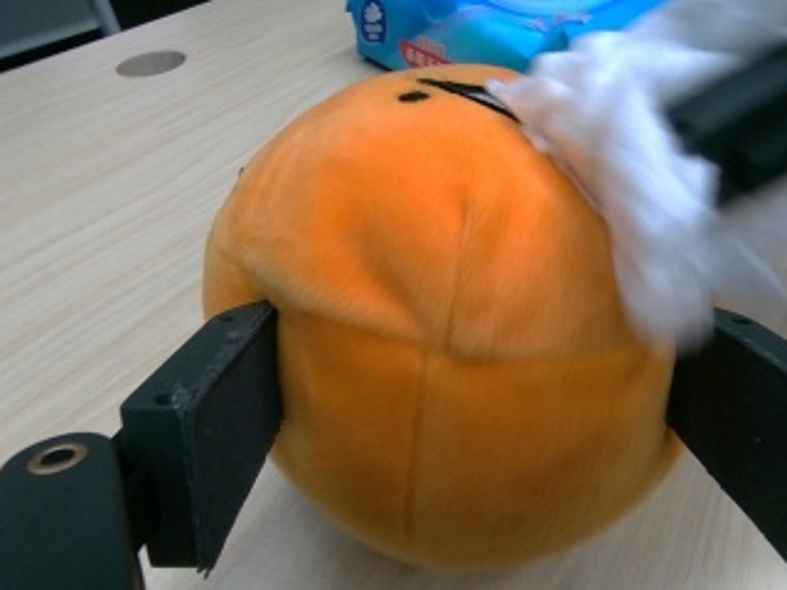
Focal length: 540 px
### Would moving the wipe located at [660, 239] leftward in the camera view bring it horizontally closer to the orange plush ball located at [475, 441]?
yes

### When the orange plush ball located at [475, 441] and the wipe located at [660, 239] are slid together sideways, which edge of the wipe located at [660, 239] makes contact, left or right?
left

